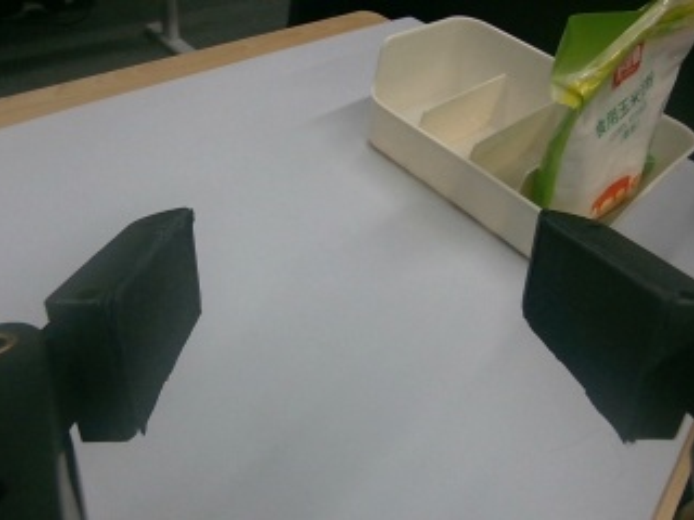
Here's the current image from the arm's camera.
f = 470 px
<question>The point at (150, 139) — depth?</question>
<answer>Roughly 39.0cm.</answer>
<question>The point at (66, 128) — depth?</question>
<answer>Roughly 38.1cm.</answer>
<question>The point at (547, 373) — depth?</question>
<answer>Roughly 30.4cm.</answer>
